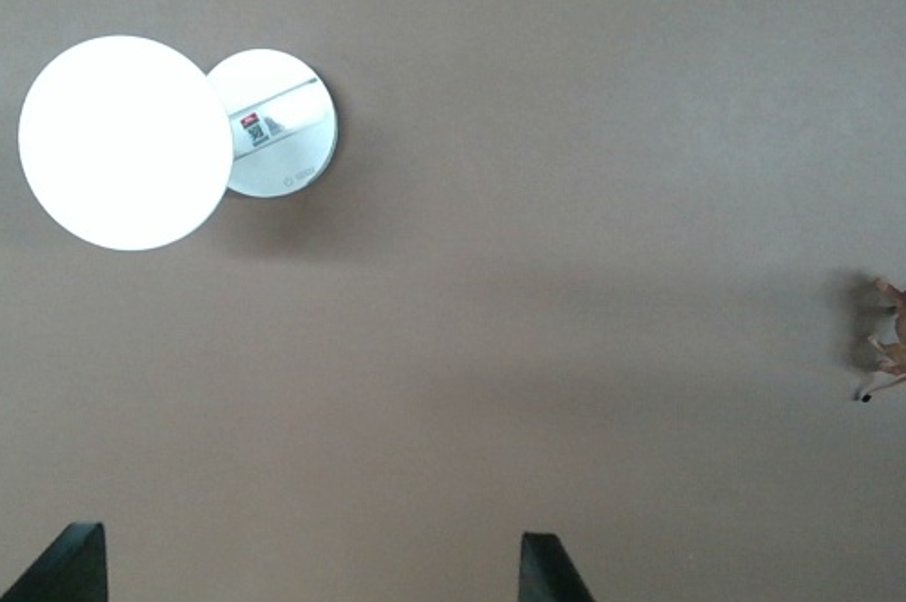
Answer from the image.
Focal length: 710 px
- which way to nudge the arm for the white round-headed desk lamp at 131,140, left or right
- left
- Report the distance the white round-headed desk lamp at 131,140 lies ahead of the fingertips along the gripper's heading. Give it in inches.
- ~9.4 in
